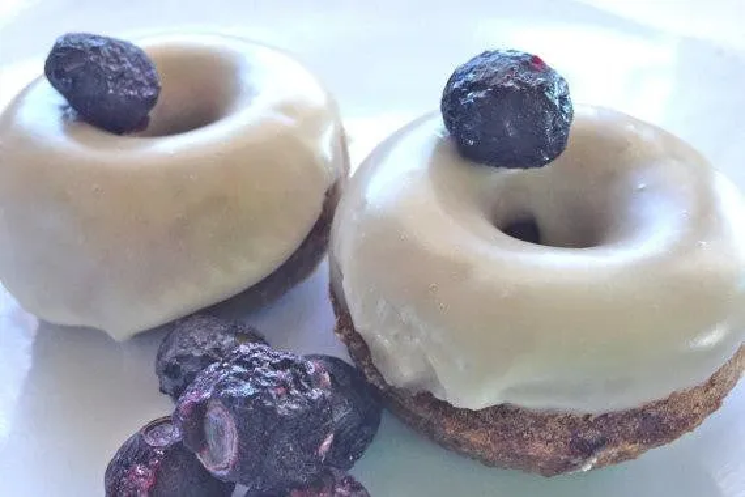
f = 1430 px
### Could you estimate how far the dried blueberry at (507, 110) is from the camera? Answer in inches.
~6.9 inches.

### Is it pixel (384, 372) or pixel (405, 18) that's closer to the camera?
Pixel (384, 372).

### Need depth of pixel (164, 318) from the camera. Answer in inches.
~7.4 inches.

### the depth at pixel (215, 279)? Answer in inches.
~7.4 inches.

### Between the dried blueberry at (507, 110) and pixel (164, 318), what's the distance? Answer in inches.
~2.1 inches.

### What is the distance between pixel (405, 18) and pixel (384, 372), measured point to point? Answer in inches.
~4.2 inches.

